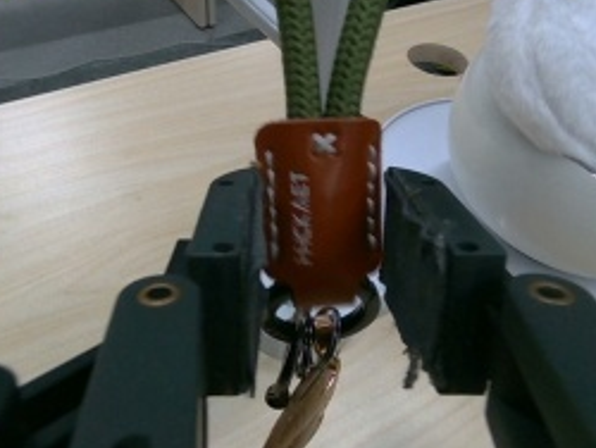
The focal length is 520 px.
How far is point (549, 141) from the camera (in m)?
0.19
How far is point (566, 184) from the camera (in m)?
0.19
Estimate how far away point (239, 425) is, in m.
0.20
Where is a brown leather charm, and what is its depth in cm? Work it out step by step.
Location: (318, 153)
Opposite edges: (317, 121), (325, 304)
Size in the image = sqrt((325 - 317)^2 + (304 - 121)^2) = 183 px
Physical size ≈ 3.5 cm
Distance = focal length * physical size / size in the image = 520 * 3.5 / 183 = 9.9 cm
